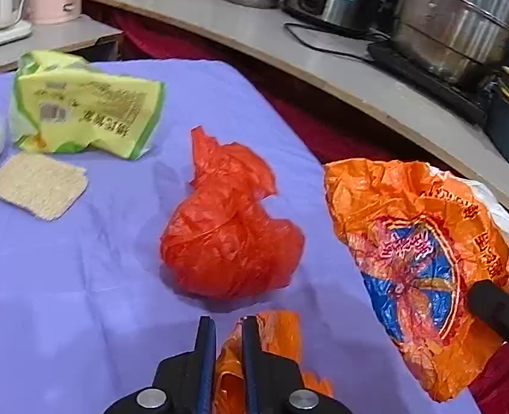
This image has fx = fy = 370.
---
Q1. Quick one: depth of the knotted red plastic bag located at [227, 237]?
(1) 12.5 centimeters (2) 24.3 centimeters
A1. 2

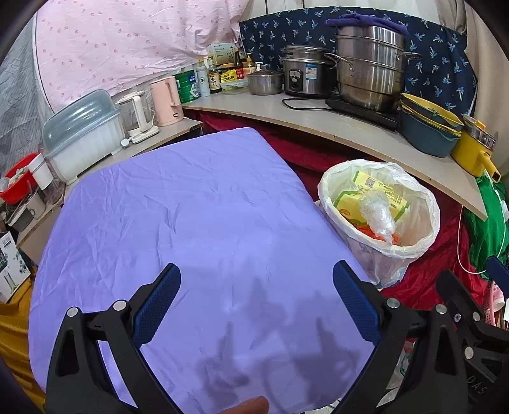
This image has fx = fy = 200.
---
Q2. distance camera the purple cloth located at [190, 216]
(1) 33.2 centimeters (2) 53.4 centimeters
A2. 1

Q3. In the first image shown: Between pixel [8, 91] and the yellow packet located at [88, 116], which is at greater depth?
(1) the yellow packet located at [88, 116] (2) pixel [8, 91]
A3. 2

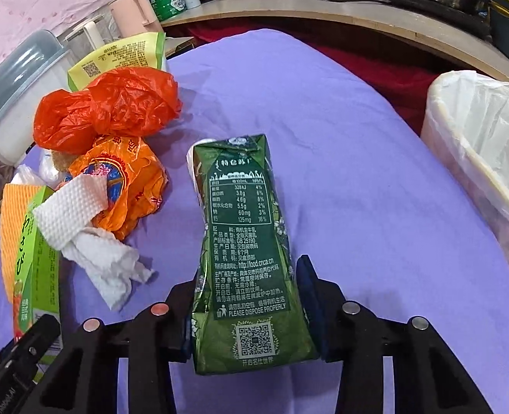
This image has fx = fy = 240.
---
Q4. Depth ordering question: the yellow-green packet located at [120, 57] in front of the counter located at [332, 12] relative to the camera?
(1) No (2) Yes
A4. 2

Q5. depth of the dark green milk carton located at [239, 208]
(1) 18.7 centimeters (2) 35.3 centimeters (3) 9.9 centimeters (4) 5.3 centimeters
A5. 3

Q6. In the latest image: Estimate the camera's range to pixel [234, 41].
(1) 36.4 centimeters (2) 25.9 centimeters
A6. 1

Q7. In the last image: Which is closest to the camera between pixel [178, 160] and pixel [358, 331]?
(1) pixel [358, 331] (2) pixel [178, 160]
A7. 1

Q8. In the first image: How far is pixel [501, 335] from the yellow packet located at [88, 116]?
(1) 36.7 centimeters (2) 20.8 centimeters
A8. 1

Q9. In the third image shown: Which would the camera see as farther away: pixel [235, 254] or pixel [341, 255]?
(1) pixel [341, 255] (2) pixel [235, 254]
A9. 1

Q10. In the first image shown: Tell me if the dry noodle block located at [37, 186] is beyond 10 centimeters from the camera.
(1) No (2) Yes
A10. 2

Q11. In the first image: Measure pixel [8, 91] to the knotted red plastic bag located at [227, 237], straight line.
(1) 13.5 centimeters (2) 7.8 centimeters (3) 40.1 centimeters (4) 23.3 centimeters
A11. 3

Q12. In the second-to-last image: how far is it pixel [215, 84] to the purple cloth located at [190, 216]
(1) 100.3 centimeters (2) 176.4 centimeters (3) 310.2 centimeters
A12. 1

